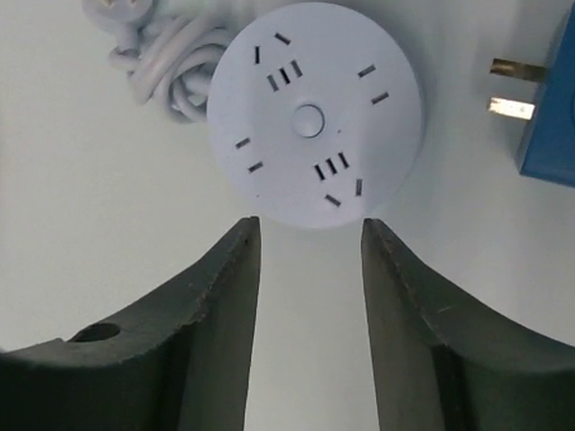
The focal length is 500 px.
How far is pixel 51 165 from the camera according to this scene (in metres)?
0.350

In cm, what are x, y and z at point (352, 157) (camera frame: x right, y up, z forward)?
(2.9, 2.7, 24.2)

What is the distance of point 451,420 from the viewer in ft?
0.210

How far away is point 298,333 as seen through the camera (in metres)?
0.284

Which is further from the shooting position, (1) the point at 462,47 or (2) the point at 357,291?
(2) the point at 357,291

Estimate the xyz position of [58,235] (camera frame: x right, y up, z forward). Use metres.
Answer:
(-0.155, -0.014, 0.347)

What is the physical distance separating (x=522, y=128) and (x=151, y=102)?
0.213 meters

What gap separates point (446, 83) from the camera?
24.4 centimetres

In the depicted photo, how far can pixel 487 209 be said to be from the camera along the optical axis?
0.240 metres

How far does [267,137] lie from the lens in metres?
0.253

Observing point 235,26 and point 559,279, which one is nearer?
point 559,279

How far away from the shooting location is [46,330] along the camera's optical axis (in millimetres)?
348

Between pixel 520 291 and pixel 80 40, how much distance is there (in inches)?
11.93

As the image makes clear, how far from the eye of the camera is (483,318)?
0.280 feet

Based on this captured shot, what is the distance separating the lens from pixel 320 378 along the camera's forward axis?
0.917 feet

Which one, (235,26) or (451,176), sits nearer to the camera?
(451,176)

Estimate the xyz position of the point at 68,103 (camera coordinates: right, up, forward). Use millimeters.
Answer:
(-145, 72, 345)

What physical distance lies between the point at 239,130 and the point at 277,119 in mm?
21

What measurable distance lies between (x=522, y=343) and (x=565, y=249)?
0.181 metres

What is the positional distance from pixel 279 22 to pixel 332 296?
0.464 ft

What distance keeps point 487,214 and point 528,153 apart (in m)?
0.070
